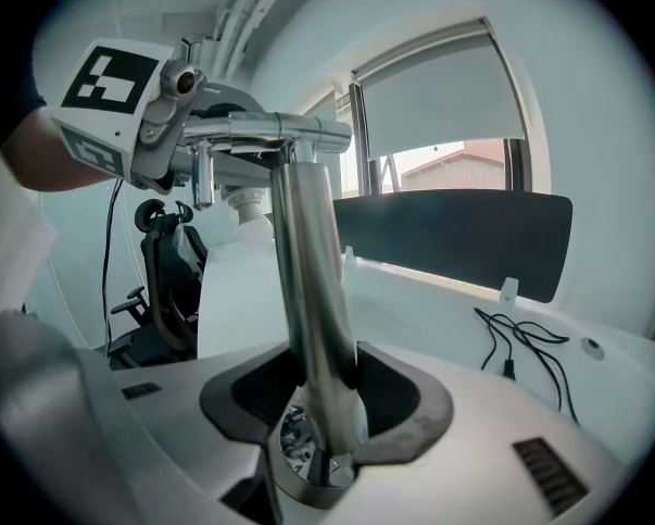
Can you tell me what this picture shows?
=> A fisheye view from a gripper shows its jaws around a shiny metal pole with arms at the top, in front of a white desk with a dark panel, a cable and a window.
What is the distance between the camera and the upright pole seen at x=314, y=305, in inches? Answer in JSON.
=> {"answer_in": 3.0}
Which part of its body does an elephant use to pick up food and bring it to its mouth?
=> An elephant uses its trunk to pick up food and bring it to its mouth.
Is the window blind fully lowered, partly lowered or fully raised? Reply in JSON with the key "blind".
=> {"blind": "partly lowered"}
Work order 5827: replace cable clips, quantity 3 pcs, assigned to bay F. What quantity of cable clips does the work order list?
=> The work order lists 3 pcs of cable clips.
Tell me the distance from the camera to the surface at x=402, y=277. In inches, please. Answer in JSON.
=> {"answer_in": 18.6}
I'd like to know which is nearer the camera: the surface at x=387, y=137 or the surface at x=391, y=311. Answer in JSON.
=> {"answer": "surface at x=391, y=311"}
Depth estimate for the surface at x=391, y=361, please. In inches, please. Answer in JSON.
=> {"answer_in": 2.8}
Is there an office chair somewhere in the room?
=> Yes, there is a black office chair in the background on the left.
